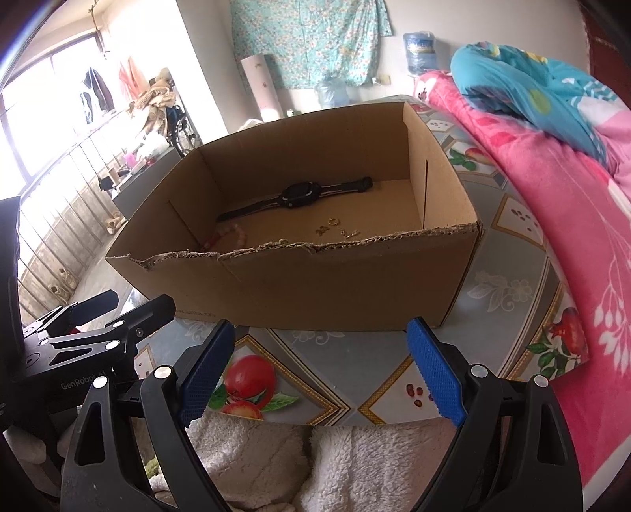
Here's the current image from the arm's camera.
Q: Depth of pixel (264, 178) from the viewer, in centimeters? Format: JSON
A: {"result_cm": 33.6}
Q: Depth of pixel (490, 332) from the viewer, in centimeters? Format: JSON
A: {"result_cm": 15.2}
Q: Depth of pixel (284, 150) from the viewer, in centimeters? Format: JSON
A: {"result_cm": 30.0}
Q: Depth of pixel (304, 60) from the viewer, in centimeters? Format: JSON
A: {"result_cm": 155.4}
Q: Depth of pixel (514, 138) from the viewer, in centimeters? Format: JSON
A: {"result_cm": 27.4}
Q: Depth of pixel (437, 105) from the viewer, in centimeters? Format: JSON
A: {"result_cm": 53.1}
